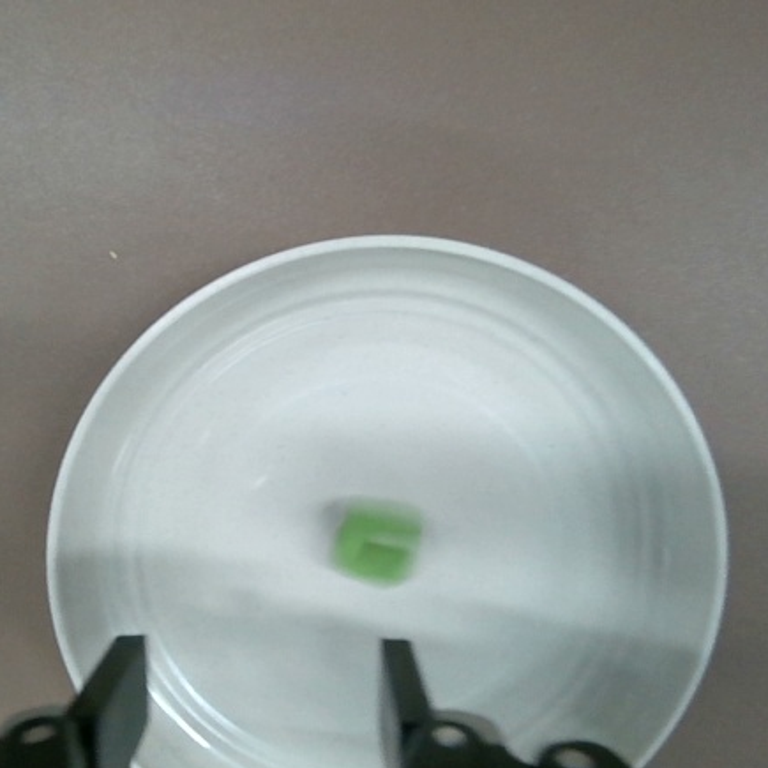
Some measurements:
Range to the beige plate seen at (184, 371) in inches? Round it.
8
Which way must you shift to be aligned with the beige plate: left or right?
left
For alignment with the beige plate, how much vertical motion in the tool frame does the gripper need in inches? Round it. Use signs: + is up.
3
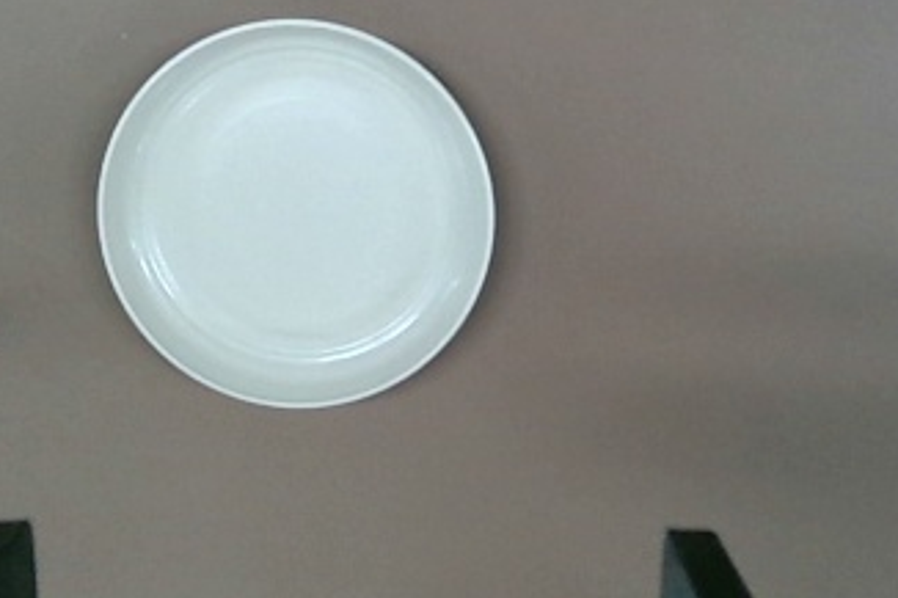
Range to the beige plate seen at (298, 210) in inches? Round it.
22
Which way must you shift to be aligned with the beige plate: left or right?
left
